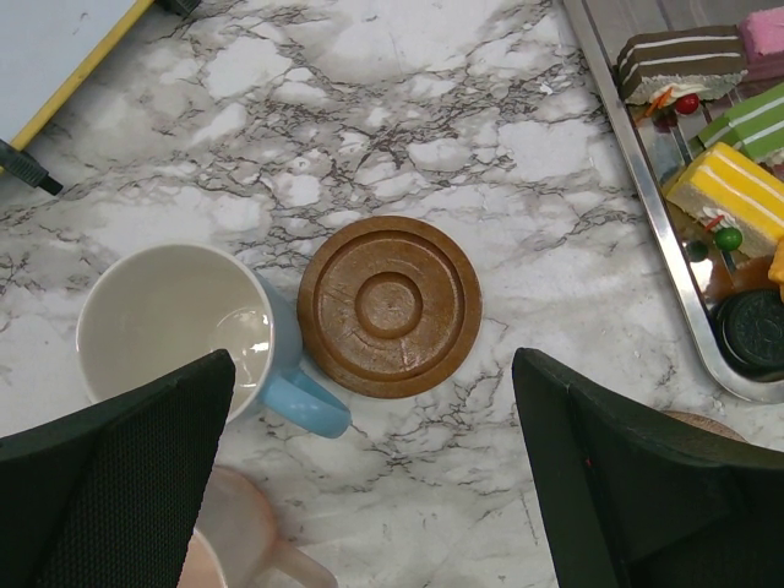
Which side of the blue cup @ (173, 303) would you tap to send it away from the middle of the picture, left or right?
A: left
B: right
B
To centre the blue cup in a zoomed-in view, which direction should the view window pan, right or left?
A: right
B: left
B
